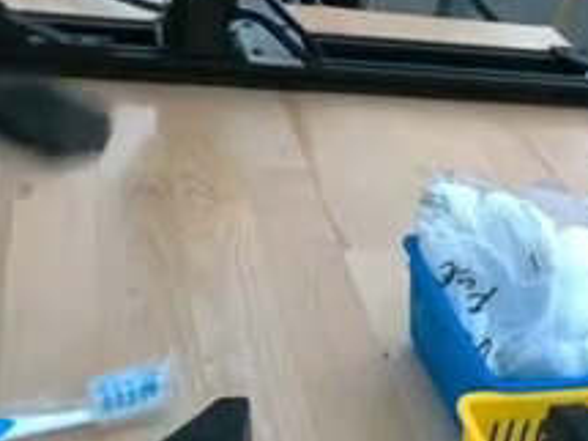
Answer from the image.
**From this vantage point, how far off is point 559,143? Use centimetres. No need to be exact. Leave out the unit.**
69

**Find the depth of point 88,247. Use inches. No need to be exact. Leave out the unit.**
19

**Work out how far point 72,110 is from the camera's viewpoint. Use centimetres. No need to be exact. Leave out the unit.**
31

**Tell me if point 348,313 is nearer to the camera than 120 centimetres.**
yes

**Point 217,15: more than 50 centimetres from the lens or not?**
yes

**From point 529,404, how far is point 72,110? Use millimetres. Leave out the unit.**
209

